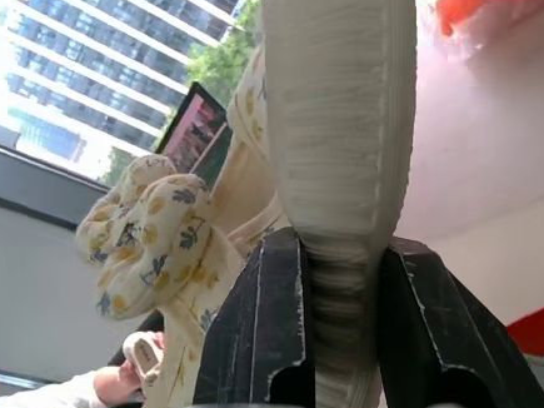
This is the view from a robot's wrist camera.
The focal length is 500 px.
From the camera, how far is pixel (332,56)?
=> Pixel (332,56) sits about 0.077m away.
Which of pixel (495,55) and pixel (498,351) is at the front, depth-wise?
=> Pixel (498,351) is closer.
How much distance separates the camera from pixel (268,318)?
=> It's roughly 0.065m from the lens.
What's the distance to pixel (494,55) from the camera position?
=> It's roughly 0.348m from the lens.
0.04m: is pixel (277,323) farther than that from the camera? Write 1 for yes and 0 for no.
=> 1
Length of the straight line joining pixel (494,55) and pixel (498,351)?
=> ~0.337m
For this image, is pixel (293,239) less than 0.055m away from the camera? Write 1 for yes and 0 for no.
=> 0
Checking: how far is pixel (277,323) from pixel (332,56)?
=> Roughly 0.041m in a straight line.
